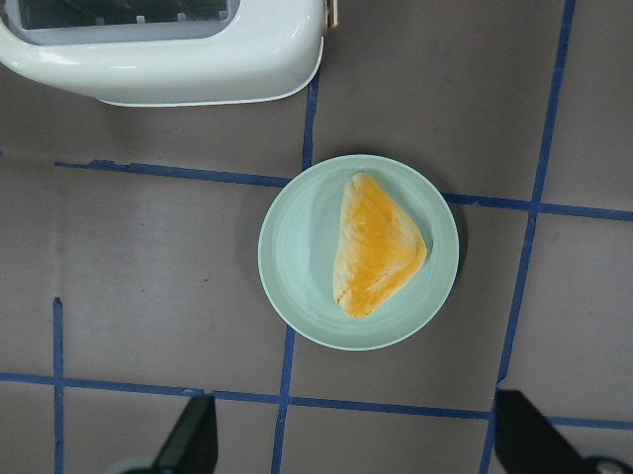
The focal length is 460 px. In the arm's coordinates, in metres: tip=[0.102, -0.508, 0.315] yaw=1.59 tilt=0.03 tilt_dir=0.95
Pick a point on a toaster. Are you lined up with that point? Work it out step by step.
Toaster: pixel (199, 58)
Where the gripper would land: (324, 257)
Offset right in the image ≈ -0.079 m
Offset up in the image ≈ 0.156 m
Image right, in the arm's axes = (cos(yaw), sin(yaw)) = (cos(1.59), sin(1.59)) = (-0.019, 1.000)
Image up, in the arm's axes = (-sin(yaw), cos(yaw)) = (-1.000, -0.019)
Move = offset right * image right + offset up * image up = -0.079 * (-0.019, 1.000) + 0.156 * (-1.000, -0.019) = (-0.154, -0.082) m
New position = tip + move = (0.102, -0.508) + (-0.154, -0.082) = (-0.052, -0.590) m
Length of the move = sqrt((-0.154)^2 + (-0.082)^2) = 0.174 m
Lined up (within 0.02 m)? 0.174 >= 0.02, so no
